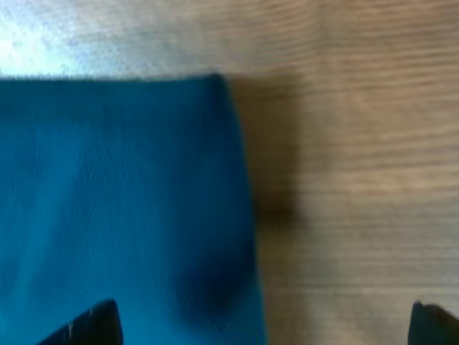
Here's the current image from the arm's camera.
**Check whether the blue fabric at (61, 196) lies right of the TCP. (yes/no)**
No.

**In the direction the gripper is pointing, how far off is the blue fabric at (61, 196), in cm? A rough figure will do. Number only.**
6

